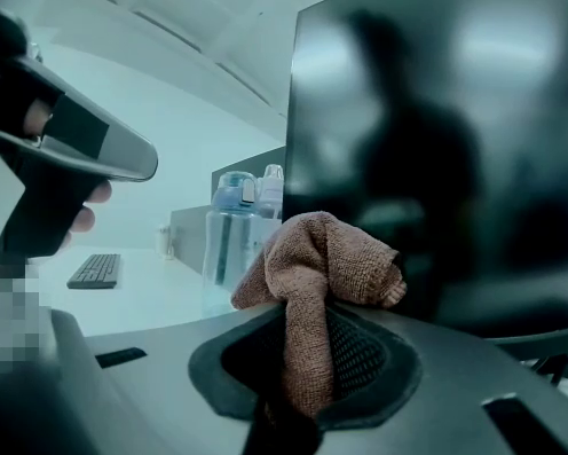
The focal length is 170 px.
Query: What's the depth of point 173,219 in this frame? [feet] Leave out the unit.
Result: 3.0
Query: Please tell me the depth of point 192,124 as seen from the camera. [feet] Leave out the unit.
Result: 5.8
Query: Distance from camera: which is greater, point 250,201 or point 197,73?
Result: point 197,73
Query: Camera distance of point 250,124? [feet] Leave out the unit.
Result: 8.0
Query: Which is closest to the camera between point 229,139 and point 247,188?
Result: point 247,188
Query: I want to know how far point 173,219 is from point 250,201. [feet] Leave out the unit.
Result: 3.0
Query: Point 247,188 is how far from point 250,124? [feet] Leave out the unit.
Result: 9.0
